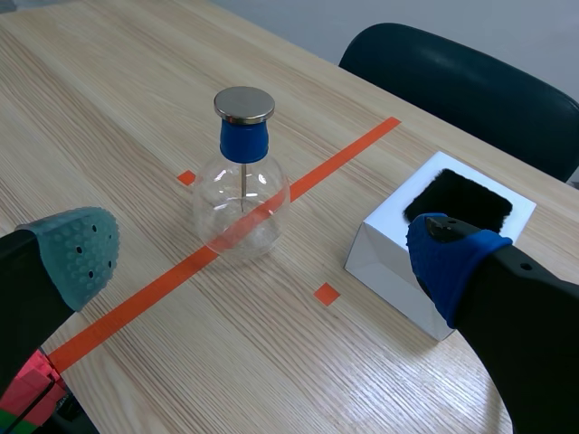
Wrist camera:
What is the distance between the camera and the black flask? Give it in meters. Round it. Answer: Not in frame
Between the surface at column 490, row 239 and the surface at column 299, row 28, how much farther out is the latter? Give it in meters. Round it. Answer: 1.25
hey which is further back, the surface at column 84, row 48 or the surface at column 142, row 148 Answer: surface at column 84, row 48
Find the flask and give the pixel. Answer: column 242, row 193
